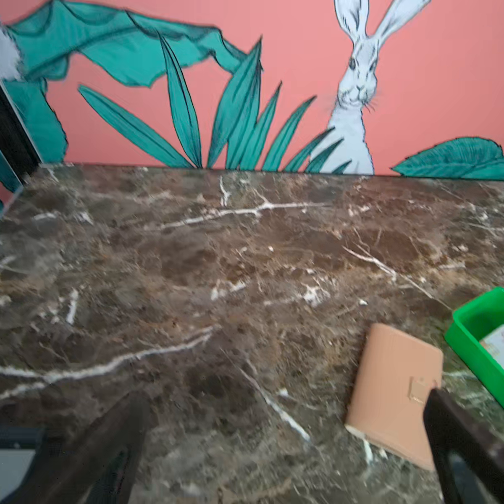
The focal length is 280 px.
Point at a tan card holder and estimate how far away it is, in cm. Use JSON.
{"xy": [401, 363], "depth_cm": 27.6}
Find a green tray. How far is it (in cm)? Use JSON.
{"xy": [493, 308], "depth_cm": 34.2}
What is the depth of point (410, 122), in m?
0.512
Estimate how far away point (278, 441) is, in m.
0.244
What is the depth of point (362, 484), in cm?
23.3
